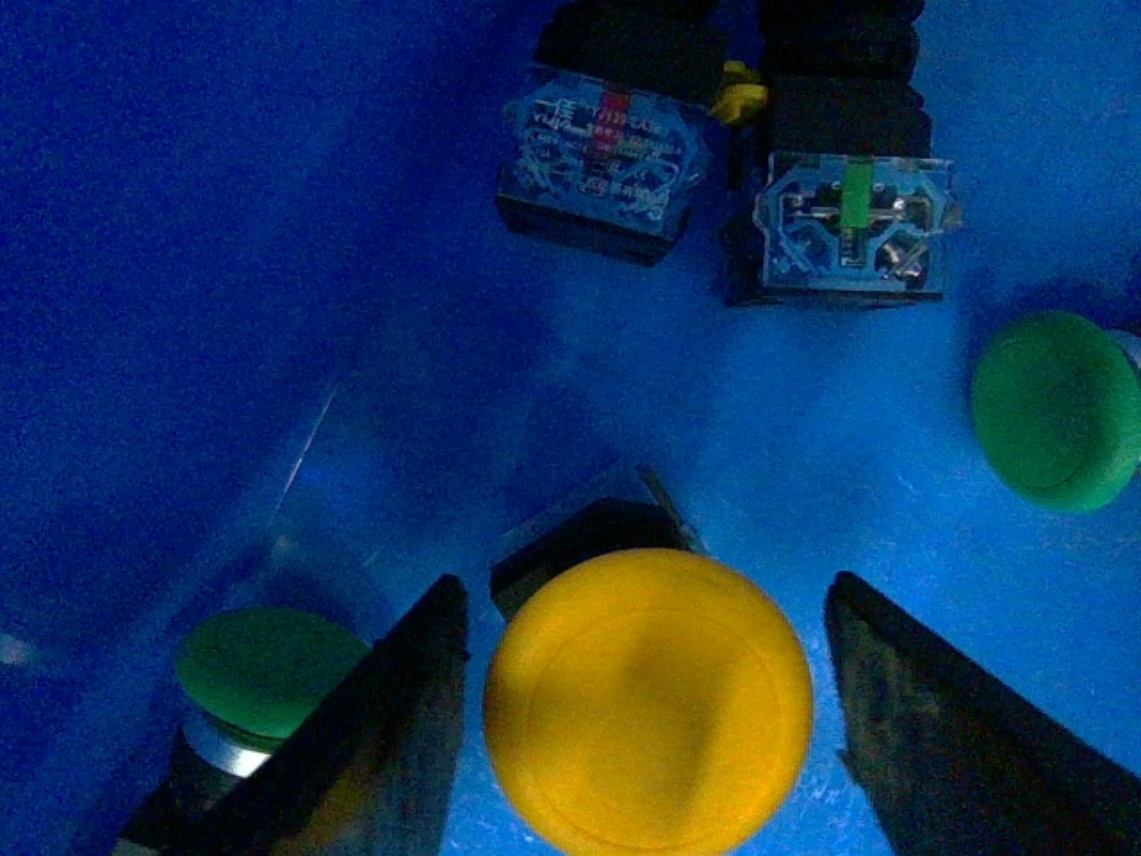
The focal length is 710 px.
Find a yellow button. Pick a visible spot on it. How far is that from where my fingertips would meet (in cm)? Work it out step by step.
Where the fingertips would meet: at (631, 588), depth ~ 10.2 cm
Yellow button: at (648, 699), depth ~ 7.7 cm
Ahead = object depth - fingertip depth = 7.7 - 10.2 = -2.5 cm
Right of the fingertips ~ 0.0 cm
Down from the fingertips ~ 0.7 cm
Distance = sqrt(ahead**2 + right**2 + down**2) = sqrt((-2.5)**2 + 0.0**2 + 0.7**2) = 2.6 cm
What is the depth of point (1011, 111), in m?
0.157
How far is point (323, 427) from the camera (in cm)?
14.8
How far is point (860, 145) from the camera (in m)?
0.124
